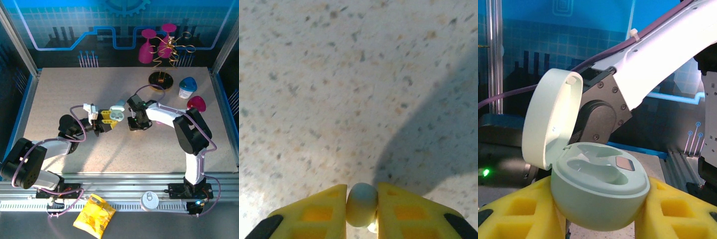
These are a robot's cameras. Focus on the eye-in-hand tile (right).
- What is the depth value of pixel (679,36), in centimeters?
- 22 cm
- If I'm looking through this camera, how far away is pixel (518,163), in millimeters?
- 181 mm
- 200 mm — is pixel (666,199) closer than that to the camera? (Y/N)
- Y
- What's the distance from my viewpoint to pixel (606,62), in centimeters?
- 21 cm
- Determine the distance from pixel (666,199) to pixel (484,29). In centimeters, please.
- 85 cm
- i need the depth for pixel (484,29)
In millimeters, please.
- 699 mm
